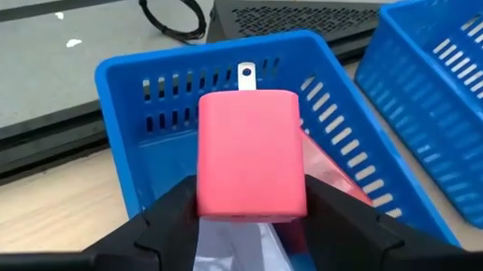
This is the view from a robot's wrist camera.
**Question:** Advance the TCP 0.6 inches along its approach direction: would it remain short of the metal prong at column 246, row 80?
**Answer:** yep

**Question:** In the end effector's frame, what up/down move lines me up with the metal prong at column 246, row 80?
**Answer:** up: 1.2 inches

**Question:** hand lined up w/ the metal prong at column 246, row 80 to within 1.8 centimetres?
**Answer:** nope

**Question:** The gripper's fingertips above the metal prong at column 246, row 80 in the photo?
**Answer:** nope

